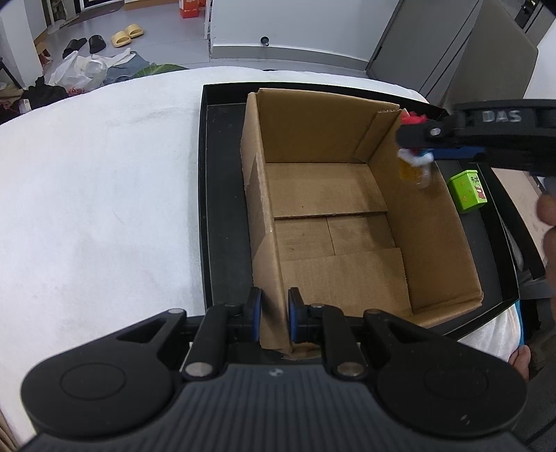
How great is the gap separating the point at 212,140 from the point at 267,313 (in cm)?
22.4

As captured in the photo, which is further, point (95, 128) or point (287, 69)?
point (287, 69)

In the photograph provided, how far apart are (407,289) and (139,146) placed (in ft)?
1.102

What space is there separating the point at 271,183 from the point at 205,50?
1.326m

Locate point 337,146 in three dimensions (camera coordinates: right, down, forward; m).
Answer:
(0.064, -0.089, 0.255)

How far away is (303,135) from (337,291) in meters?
0.149

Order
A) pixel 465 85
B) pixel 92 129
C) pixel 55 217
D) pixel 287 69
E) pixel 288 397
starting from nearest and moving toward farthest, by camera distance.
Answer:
pixel 288 397, pixel 55 217, pixel 92 129, pixel 465 85, pixel 287 69

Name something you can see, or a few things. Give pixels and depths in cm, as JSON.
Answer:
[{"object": "open cardboard box", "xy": [333, 222], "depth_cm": 25.0}, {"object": "black tray", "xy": [222, 194], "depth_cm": 25.9}, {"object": "green tin", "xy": [469, 191], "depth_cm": 28.1}]

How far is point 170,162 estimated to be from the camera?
0.872 ft

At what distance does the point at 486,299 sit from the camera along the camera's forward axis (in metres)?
0.267

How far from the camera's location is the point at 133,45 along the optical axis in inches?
42.03

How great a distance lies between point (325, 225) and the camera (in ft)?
0.814

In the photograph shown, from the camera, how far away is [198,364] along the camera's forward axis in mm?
60

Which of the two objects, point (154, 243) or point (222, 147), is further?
point (222, 147)

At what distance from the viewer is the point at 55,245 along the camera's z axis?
20.2 cm

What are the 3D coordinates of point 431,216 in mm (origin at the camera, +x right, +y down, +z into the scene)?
(139, -14, 201)

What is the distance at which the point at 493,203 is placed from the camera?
0.981ft

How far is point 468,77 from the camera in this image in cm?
42.4
